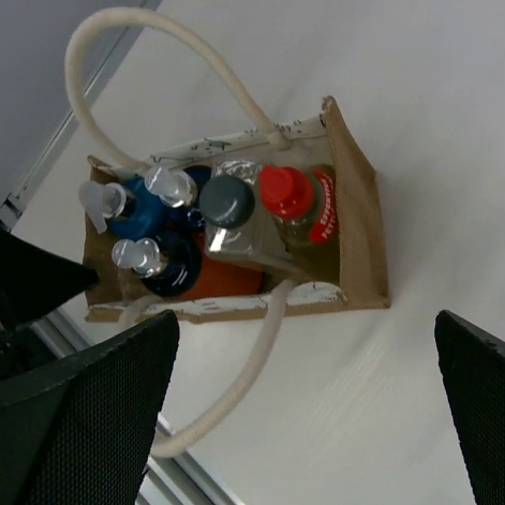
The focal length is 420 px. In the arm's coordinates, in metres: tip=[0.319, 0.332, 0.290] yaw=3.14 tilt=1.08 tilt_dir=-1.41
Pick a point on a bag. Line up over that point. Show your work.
Bag: pixel (318, 139)
Where the gripper would land: (391, 331)
Offset right in the image: about -0.033 m
Offset up in the image: about 0.139 m
Image right, in the arm's axes = (cos(yaw), sin(yaw)) = (cos(3.14), sin(3.14)) = (-1.000, 0.002)
Image up, in the arm's axes = (-sin(yaw), cos(yaw)) = (-0.002, -1.000)
Move = offset right * image right + offset up * image up = -0.033 * (-1.000, 0.002) + 0.139 * (-0.002, -1.000) = (0.033, -0.139) m
New position = tip + move = (0.319, 0.332) + (0.033, -0.139) = (0.352, 0.193) m
Distance to move = sqrt(0.033^2 + (-0.139)^2) = 0.143 m
Lined up to begin with (within 0.02 m)? 0.143 >= 0.02, so no
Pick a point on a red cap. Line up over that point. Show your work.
Red cap: pixel (287, 193)
Where the gripper would land: (391, 331)
Offset right in the image: about -0.032 m
Offset up in the image: about 0.073 m
Image right, in the arm's axes = (cos(yaw), sin(yaw)) = (cos(3.14), sin(3.14)) = (-1.000, 0.002)
Image up, in the arm's axes = (-sin(yaw), cos(yaw)) = (-0.002, -1.000)
Move = offset right * image right + offset up * image up = -0.032 * (-1.000, 0.002) + 0.073 * (-0.002, -1.000) = (0.032, -0.073) m
New position = tip + move = (0.319, 0.332) + (0.032, -0.073) = (0.351, 0.259) m
Distance to move = sqrt(0.032^2 + (-0.073)^2) = 0.080 m
Lined up to begin with (within 0.02 m)? 0.080 >= 0.02, so no
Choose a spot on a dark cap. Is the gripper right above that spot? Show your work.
Dark cap: pixel (225, 198)
Where the gripper would land: (391, 331)
Offset right in the image: about -0.083 m
Offset up in the image: about 0.082 m
Image right, in the arm's axes = (cos(yaw), sin(yaw)) = (cos(3.14), sin(3.14)) = (-1.000, 0.002)
Image up, in the arm's axes = (-sin(yaw), cos(yaw)) = (-0.002, -1.000)
Move = offset right * image right + offset up * image up = -0.083 * (-1.000, 0.002) + 0.082 * (-0.002, -1.000) = (0.083, -0.082) m
New position = tip + move = (0.319, 0.332) + (0.083, -0.082) = (0.402, 0.250) m
Distance to move = sqrt(0.083^2 + (-0.082)^2) = 0.117 m
Lined up (within 0.02 m)? 0.117 >= 0.02, so no
